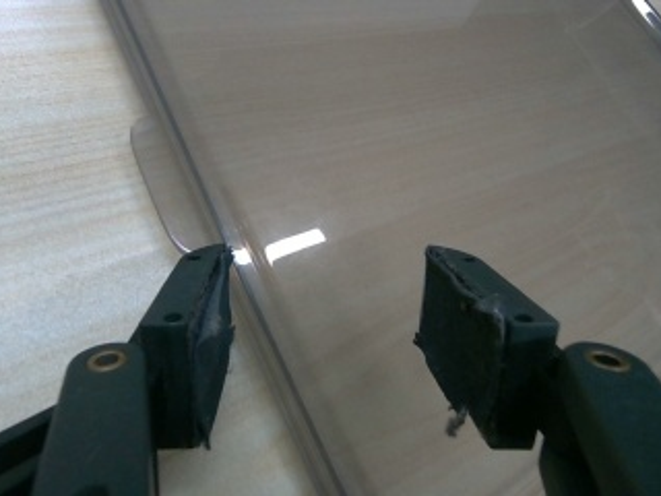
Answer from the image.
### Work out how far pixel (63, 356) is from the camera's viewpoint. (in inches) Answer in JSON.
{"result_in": 3.6}

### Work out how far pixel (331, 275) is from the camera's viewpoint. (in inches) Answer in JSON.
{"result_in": 4.6}

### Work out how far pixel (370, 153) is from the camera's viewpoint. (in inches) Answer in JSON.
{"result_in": 6.1}

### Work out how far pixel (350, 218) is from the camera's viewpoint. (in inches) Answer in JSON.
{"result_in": 5.3}

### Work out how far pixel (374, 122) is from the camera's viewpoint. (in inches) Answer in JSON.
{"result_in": 6.5}

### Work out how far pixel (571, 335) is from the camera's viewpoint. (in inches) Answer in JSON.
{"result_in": 6.5}

